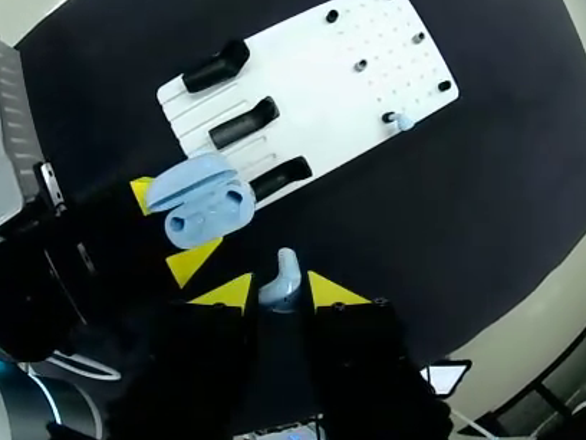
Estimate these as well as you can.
### Determine the distance from the point at <260, 378> to the point at <438, 318>. [centimeters]
23

### Give the depth of the point at <438, 318> relative to the camera. [centimeters]
35

### Which one is deeper in the image, the point at <256, 0> or the point at <260, 378>?
point at <260, 378>

### Depth to the point at <456, 29>, please. [centimeters]
27

### is the point at <280, 48> behind the point at <401, 236> depth-wise
(Y/N)
N

### From this vantage point, how far off is the point at <98, 42> in centimeters?
25

### Any idea how far the point at <456, 29> is from the point at <256, 0> in centimeters?
24

